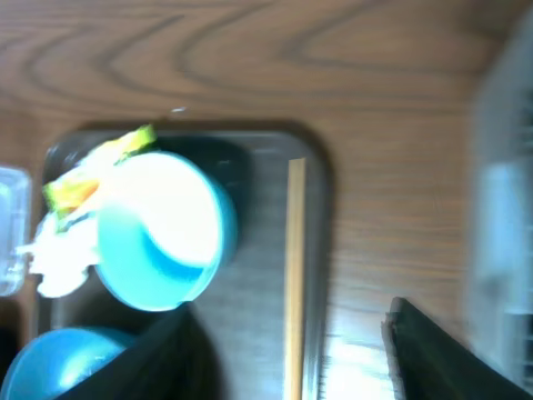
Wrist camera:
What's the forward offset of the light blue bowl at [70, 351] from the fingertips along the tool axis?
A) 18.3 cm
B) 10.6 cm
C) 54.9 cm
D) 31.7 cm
A
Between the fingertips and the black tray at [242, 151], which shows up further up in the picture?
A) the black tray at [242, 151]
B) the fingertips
A
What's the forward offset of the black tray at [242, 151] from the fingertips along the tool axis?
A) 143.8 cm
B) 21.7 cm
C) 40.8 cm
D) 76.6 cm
B
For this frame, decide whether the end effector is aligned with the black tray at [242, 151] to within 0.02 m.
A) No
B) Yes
A
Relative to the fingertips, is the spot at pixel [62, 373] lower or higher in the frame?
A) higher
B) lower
B
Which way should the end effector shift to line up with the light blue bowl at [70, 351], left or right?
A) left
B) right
A
